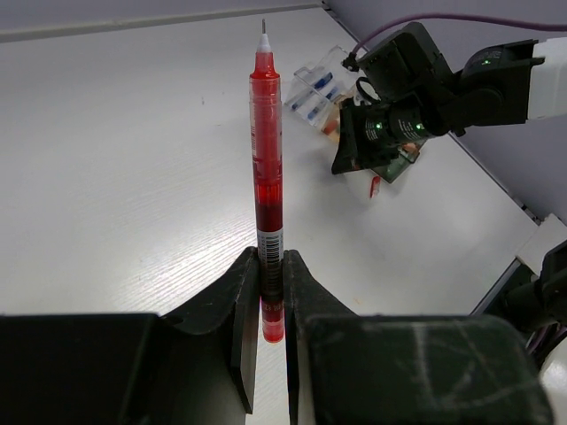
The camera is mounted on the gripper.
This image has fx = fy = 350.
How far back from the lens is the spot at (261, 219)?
12 centimetres.
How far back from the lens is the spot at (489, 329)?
3 centimetres.
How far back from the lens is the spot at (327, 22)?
81 centimetres.
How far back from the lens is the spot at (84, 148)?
44 centimetres.
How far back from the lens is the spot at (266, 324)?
15 centimetres.
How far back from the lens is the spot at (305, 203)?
51 centimetres.
